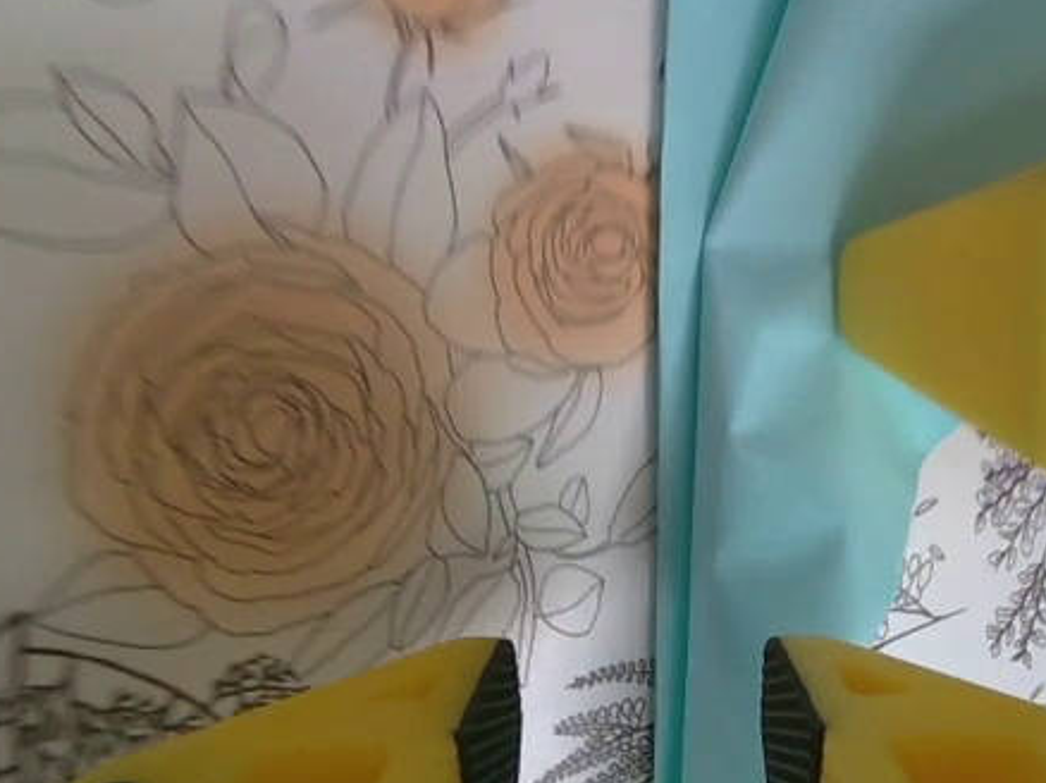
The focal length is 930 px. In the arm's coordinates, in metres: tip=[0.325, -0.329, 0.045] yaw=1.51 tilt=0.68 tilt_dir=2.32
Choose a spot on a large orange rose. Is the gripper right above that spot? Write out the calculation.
Large orange rose: pixel (263, 452)
Spot straight below the gripper: (545, 618)
Error right in the picture ≈ -0.032 m
Error up in the picture ≈ 0.023 m
Picture right, in the arm's axes = (cos(yaw), sin(yaw)) = (cos(1.51), sin(1.51)) = (0.061, 0.998)
Picture up, in the arm's axes = (-sin(yaw), cos(yaw)) = (-0.998, 0.061)
Move = error right × picture right + error up × picture up = -0.032 × (0.061, 0.998) + 0.023 × (-0.998, 0.061) = (-0.025, -0.031) m
Goal = tip + move = (0.325, -0.329) + (-0.025, -0.031) = (0.300, -0.360) m
Length of the move = √((-0.025)² + (-0.031)²) = 0.040 m
Lined up (within 0.02 m)? 0.040 ≥ 0.02, so no
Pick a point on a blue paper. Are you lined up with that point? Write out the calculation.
Blue paper: pixel (958, 29)
Spot straight below the gripper: (545, 618)
Error right in the picture ≈ 0.054 m
Error up in the picture ≈ 0.075 m
Picture right, in the arm's axes = (cos(yaw), sin(yaw)) = (cos(1.51), sin(1.51)) = (0.061, 0.998)
Picture up, in the arm's axes = (-sin(yaw), cos(yaw)) = (-0.998, 0.061)
Move = error right × picture right + error up × picture up = 0.054 × (0.061, 0.998) + 0.075 × (-0.998, 0.061) = (-0.072, 0.058) m
Goal = tip + move = (0.325, -0.329) + (-0.072, 0.058) = (0.253, -0.271) m
Length of the move = √((-0.072)² + 0.058²) = 0.092 m
Lined up (within 0.02 m)? 0.092 ≥ 0.02, so no
